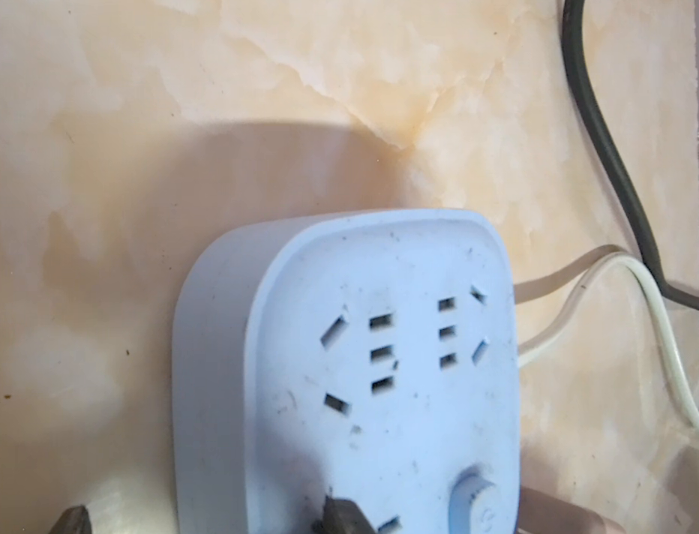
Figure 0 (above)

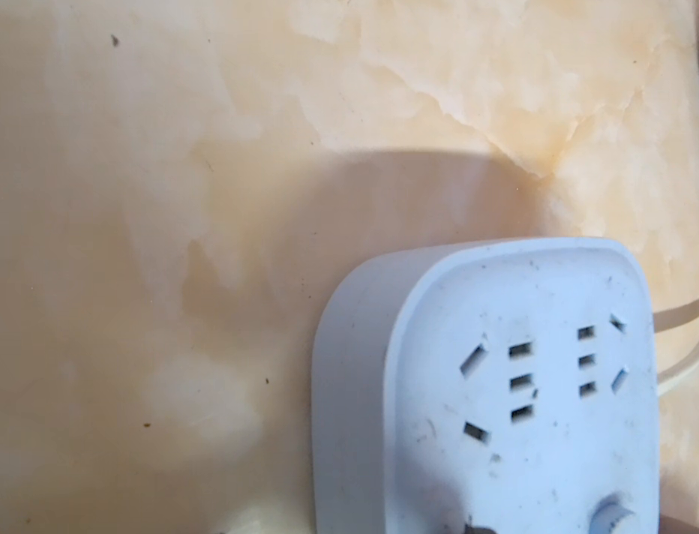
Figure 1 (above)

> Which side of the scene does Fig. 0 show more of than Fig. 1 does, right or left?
Right.
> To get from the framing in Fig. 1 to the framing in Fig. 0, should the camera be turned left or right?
Right.
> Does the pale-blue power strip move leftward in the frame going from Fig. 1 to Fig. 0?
Yes.
